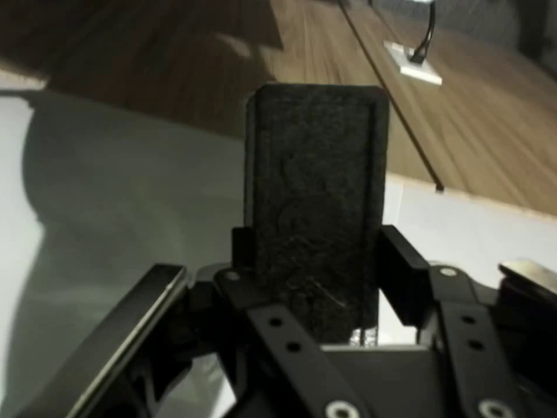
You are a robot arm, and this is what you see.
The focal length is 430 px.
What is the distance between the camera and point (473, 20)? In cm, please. about 122.9 centimetres
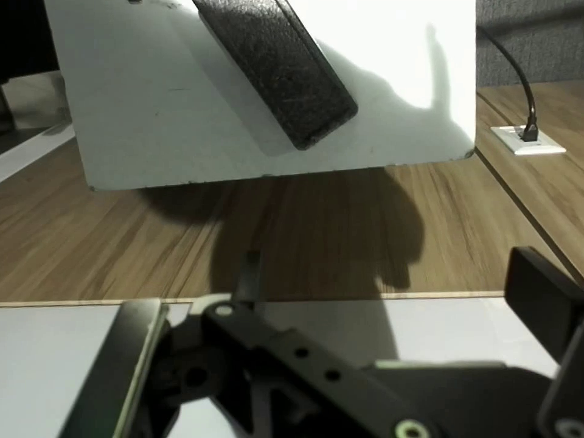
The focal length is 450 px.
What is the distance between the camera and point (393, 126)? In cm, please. about 31.9 centimetres
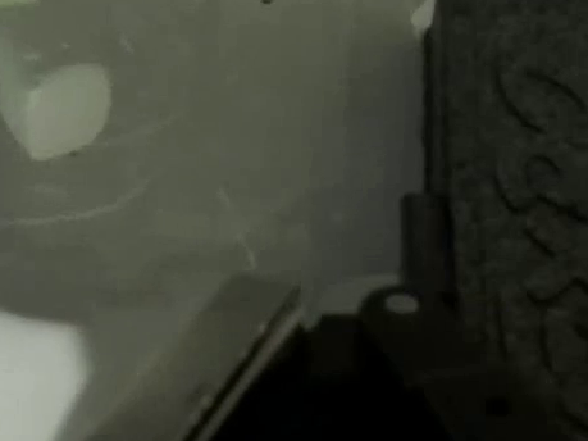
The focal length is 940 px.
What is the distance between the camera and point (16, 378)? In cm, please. about 18.2 centimetres
